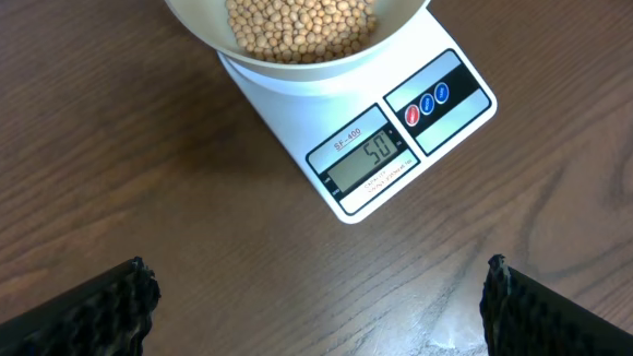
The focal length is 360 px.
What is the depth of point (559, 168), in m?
0.276
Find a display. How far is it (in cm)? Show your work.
Position in the image: (377, 150)
Edge pixels: (335, 182), (390, 139)
Size in pixels = √((390 - 335)² + (182 - 139)²) = 70 px
Real size ≈ 5.1 cm
Depth = focal length · real size / size in pixels = 360 · 5.1 / 70 = 26.2 cm
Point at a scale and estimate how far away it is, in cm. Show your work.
Position in the image: (377, 120)
Edge pixels: (282, 143), (439, 25)
Size in pixels = √((439 - 282)² + (143 - 25)²) = 196 px
Real size ≈ 15.1 cm
Depth = focal length · real size / size in pixels = 360 · 15.1 / 196 = 27.7 cm
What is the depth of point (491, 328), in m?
0.095
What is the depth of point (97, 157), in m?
0.271
